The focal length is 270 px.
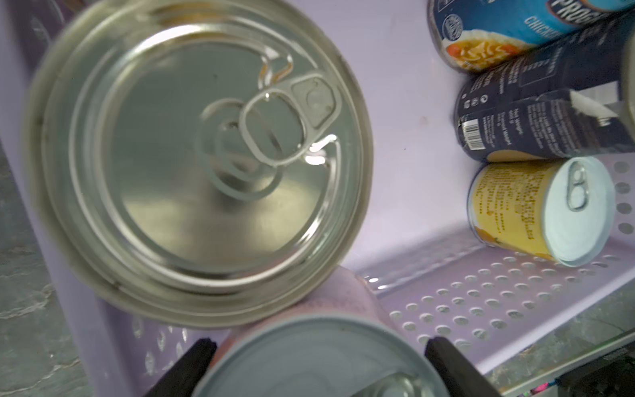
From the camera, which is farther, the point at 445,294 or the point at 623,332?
the point at 623,332

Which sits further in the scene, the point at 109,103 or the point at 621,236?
the point at 621,236

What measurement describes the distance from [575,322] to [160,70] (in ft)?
1.442

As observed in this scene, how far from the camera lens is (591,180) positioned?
0.191 metres

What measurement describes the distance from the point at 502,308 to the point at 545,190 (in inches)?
3.12

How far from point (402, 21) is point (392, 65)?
3.2cm

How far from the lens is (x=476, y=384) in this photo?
0.205 feet

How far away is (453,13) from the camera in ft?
0.629

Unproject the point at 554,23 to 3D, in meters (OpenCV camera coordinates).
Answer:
(0.136, -0.094, 0.156)

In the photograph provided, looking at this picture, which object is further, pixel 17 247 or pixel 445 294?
pixel 445 294

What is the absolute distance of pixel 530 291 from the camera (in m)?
0.189

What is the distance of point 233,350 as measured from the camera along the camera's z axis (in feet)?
0.203

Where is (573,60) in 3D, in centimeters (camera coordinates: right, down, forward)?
(14.3, -7.2, 15.2)

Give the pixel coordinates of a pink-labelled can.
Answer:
(303, 383)

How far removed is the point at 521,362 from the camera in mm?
282

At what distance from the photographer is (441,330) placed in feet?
0.572

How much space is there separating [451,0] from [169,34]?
20.4 cm

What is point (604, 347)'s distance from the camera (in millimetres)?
323
